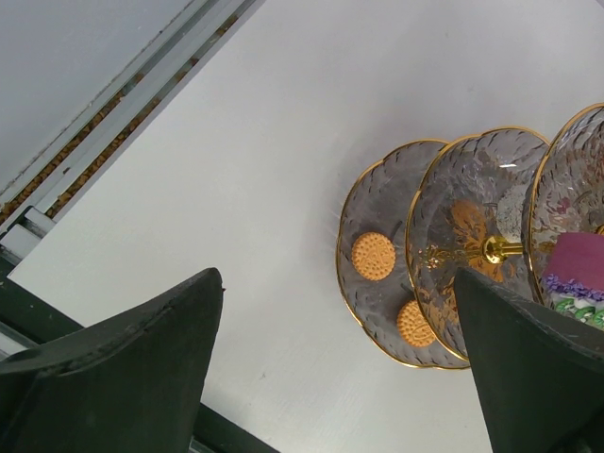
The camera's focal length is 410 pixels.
Operator: If the photo were flipped vertically, which side would the pink cake be on, left or right?
A: right
B: left
Robot: A
Operator: Which side of the pink cake do I nudge, right or left, so it ends up farther from the middle of the image?
A: left
B: right
Robot: A
